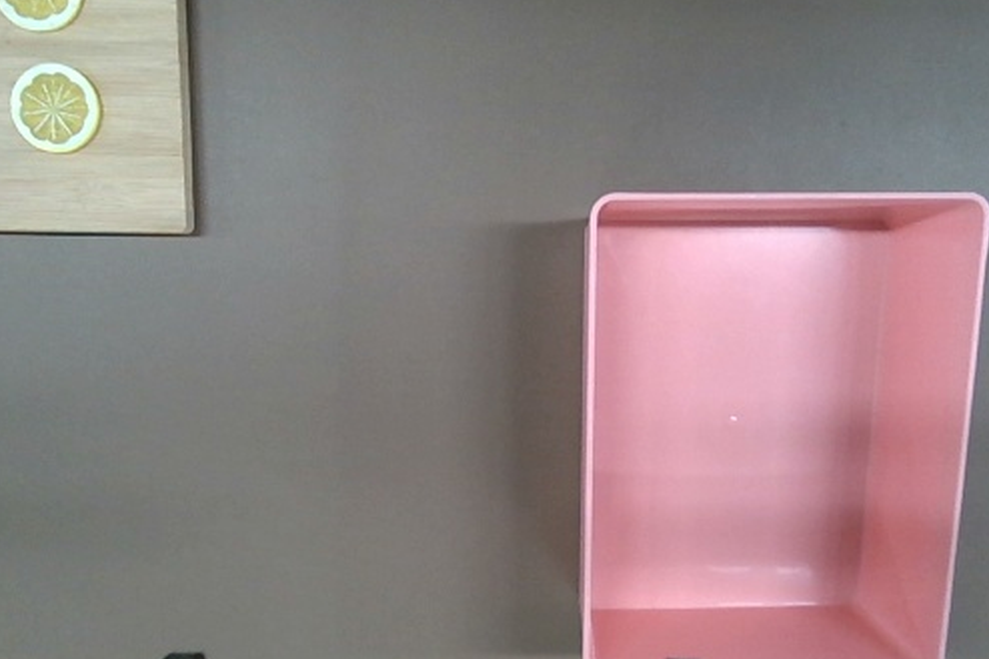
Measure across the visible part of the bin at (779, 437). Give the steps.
Actual size ≈ 25.4 cm
Opposite edges: (583, 442), (967, 442)
Size in pixels = 967 − 583 = 384 px
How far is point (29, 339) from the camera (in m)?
0.568
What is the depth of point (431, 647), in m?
0.613
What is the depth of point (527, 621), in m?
0.610
